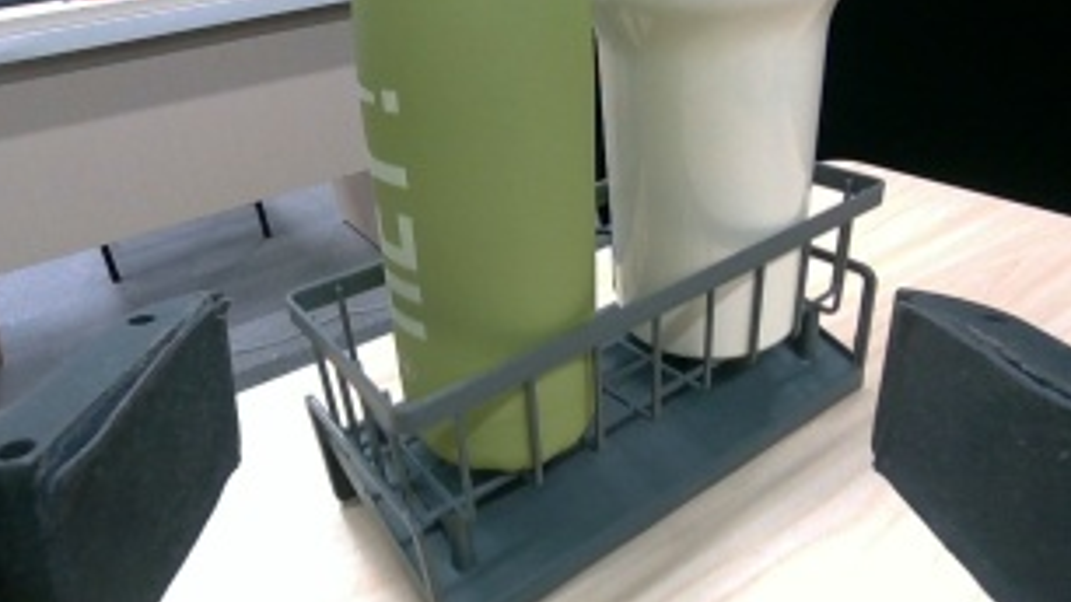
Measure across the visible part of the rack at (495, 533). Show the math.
True size ≈ 24.6 cm
Opposite edges: (331, 478), (861, 360)
Size in pixels = √((861 − 331)² + (478 − 360)²) = 543 px
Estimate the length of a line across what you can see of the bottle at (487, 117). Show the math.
True size ≈ 6.5 cm
Opposite edges: (364, 125), (591, 111)
Size in pixels = √((591 − 364)² + (125 − 111)²) = 227 px
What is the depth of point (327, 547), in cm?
30.3
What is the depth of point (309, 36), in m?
1.482
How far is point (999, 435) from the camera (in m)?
0.077
